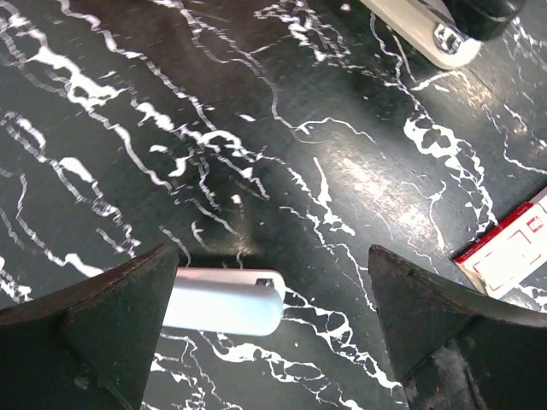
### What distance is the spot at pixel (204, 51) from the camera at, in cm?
23.6

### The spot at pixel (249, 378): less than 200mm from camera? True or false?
false

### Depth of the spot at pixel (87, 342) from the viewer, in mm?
80

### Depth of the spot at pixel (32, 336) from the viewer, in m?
0.061

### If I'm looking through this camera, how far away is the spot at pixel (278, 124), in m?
0.241

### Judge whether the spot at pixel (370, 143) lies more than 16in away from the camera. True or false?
false

